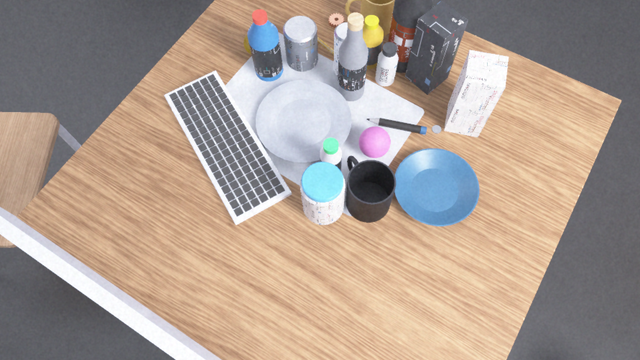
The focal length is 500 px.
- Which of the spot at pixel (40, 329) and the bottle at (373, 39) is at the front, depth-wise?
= bottle at (373, 39)
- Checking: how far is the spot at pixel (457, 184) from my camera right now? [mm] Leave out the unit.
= 1031
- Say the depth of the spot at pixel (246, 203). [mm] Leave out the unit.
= 1009
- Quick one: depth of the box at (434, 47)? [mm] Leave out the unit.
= 993
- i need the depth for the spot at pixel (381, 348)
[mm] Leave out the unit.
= 906
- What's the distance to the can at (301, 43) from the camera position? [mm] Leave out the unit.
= 1064
